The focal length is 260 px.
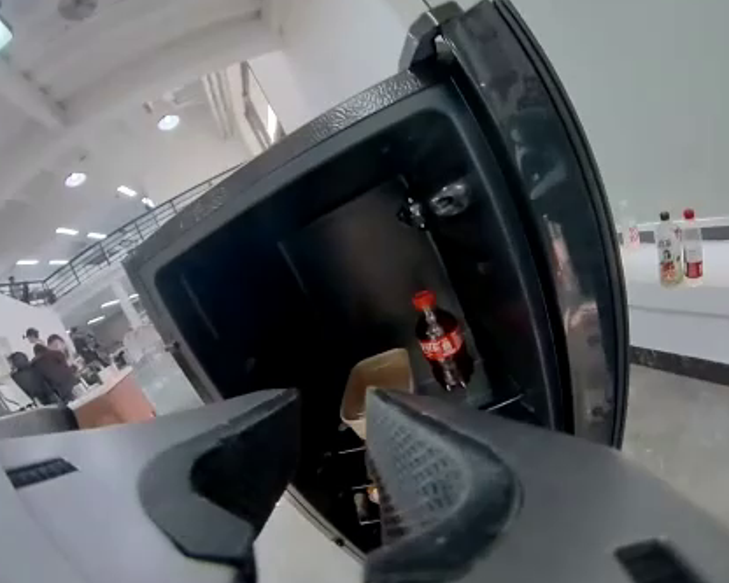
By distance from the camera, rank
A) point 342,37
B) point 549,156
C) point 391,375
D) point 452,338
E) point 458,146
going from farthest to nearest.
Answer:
point 342,37 > point 391,375 > point 452,338 > point 458,146 > point 549,156

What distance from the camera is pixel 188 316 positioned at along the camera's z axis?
0.892ft

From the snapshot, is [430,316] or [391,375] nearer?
[430,316]

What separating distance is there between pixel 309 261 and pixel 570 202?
0.483 m

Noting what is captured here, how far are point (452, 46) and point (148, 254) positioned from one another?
13.91 inches

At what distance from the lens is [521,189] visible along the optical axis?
0.174 metres

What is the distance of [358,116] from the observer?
0.189 meters

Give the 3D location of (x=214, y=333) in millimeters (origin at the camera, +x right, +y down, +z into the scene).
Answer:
(-186, 57, 302)

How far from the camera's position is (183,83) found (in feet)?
5.162

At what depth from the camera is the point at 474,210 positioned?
0.237 metres

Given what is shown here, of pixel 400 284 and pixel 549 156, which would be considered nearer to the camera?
pixel 549 156

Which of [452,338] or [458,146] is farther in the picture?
[452,338]

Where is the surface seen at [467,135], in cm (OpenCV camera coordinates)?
(8.4, -12.1, 18.5)

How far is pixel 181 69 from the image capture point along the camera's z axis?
151.5 centimetres

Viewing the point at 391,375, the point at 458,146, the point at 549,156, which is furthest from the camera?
the point at 391,375

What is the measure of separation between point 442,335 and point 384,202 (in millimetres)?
277

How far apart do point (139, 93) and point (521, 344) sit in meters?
2.933

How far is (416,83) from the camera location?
0.175m

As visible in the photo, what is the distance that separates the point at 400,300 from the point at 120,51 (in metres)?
2.820

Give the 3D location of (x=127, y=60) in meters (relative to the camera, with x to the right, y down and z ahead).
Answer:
(-1.967, -1.921, 1.189)

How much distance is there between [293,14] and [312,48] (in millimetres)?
394

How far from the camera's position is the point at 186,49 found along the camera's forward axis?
4.809 ft

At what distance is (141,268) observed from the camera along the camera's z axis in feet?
0.783
